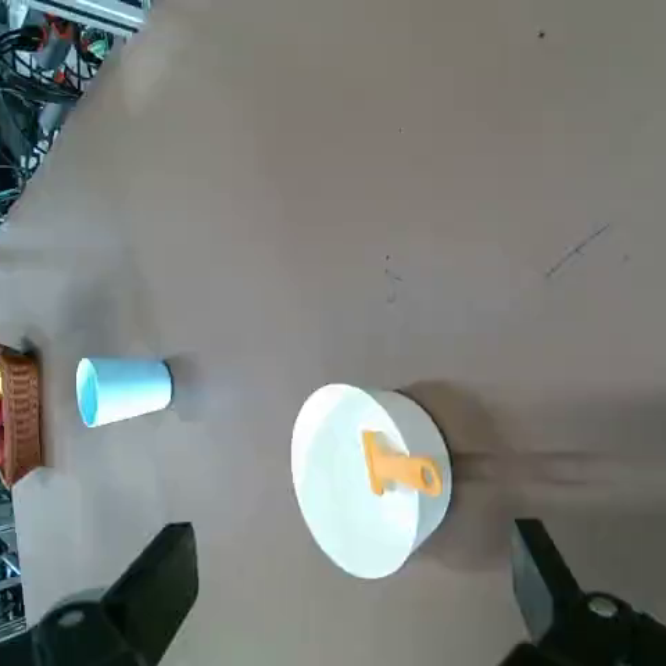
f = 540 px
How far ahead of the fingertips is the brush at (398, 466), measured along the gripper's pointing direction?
Estimated 14.3 cm.
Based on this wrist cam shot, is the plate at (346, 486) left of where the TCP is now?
Yes.
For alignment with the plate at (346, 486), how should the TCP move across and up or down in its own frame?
The gripper should go 2.2 cm to the left and 7.2 cm down.
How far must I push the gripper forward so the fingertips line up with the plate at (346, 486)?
Estimated 20.3 cm.
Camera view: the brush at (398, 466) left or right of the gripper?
It's right for the brush at (398, 466).
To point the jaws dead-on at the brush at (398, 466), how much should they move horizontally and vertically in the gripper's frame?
To center the brush at (398, 466) on the tool axis, the gripper moves 1.3 cm to the right and 3.6 cm down.
